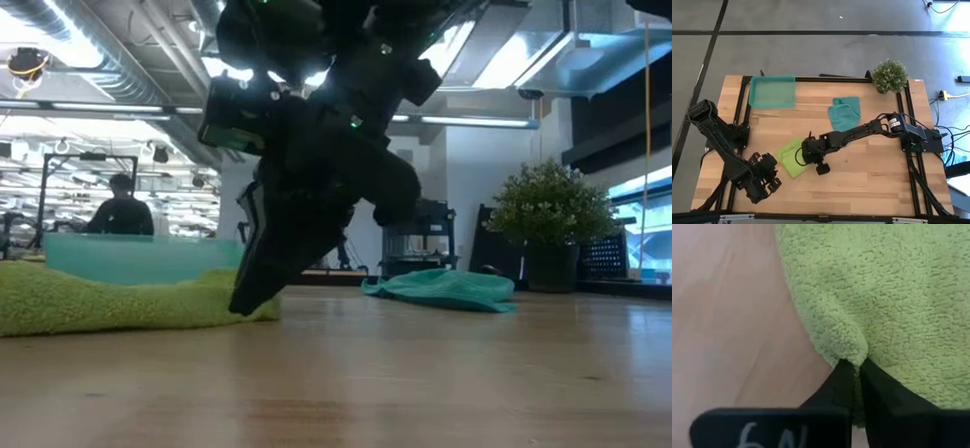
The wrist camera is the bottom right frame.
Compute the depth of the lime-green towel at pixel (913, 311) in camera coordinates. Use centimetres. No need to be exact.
10 cm.
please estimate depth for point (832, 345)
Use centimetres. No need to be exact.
10 cm.
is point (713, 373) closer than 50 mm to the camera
No.
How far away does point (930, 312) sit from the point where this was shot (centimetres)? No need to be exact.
10 cm.
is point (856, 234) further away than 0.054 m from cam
Yes.
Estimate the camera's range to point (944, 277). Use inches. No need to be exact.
4 in.
